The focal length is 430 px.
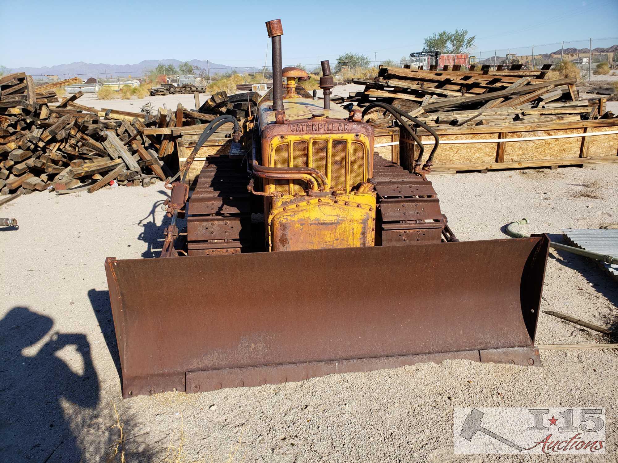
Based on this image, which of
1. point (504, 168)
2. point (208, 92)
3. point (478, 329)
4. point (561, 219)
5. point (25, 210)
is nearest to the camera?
point (478, 329)

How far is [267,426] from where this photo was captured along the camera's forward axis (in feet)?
10.3

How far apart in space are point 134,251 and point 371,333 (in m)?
3.89

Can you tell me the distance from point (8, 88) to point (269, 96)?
7.83 metres

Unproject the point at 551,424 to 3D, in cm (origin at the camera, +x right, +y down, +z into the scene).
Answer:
(175, 140, 310)

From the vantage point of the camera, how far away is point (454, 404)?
3.27 meters

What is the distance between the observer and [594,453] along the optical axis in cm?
285

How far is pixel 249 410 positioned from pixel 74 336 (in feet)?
6.94

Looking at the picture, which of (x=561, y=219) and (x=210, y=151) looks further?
(x=210, y=151)

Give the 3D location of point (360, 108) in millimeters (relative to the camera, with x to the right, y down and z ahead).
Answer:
(1504, -3601, 12523)

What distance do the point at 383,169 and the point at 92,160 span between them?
740cm

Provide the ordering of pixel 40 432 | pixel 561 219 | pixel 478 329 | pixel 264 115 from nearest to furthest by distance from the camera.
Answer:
pixel 40 432 → pixel 478 329 → pixel 264 115 → pixel 561 219

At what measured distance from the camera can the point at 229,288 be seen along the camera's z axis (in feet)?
11.4

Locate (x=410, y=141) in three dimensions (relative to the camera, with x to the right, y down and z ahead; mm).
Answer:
(2205, -1950, 9305)

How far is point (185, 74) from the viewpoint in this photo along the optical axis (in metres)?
53.2

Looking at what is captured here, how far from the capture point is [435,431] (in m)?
3.05

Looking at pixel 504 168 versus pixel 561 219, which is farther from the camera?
pixel 504 168

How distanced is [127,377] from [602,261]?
533 cm

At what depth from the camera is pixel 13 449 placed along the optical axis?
294 centimetres

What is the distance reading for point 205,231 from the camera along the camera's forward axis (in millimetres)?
4152

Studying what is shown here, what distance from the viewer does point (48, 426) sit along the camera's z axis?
123 inches

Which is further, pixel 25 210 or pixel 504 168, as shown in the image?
pixel 504 168

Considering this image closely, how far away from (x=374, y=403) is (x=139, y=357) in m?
1.90
